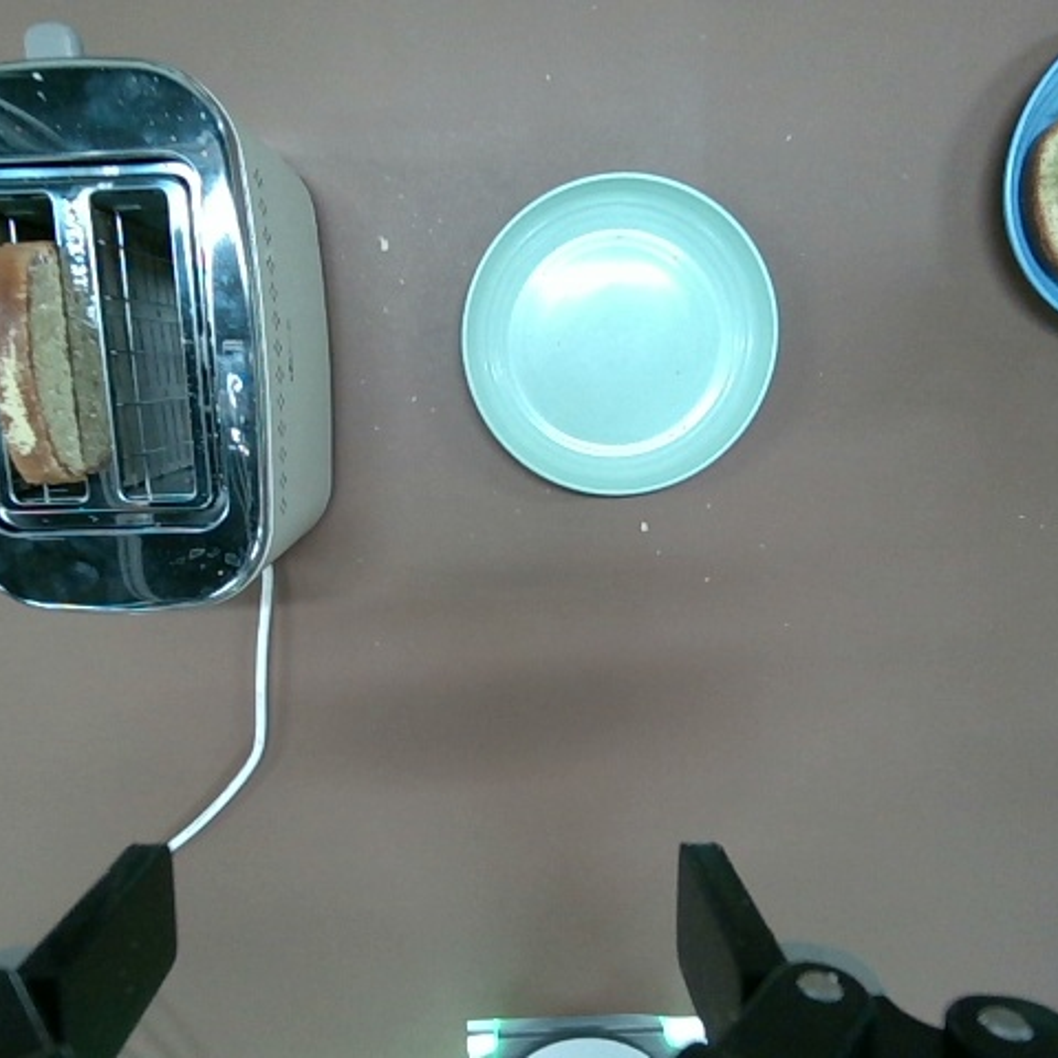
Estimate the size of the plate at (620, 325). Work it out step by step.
Physical span ≈ 19.9 cm
Edge pixels: (620, 173), (620, 494)
Span in the image = 494 − 173 = 321 px
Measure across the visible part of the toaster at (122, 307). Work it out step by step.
Physical span ≈ 24.2 cm
Edge pixels: (96, 61), (155, 607)
Span in the image = √((155 − 96)² + (607 − 61)²) = 549 px
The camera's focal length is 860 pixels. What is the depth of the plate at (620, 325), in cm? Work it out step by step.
Distance = focal length × physical span / span in the image = 860 × 19.9 / 321 = 53.3 cm
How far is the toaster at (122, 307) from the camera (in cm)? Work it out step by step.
Distance = focal length × physical span / span in the image = 860 × 24.2 / 549 = 37.9 cm
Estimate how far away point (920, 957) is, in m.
0.648
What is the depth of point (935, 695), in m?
0.605
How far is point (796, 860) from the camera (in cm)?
63.3
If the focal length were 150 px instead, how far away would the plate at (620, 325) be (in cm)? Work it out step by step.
Distance = focal length × physical span / span in the image = 150 × 19.9 / 321 = 9.3 cm
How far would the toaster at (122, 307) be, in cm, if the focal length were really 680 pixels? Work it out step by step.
Distance = focal length × physical span / span in the image = 680 × 24.2 / 549 = 30.0 cm
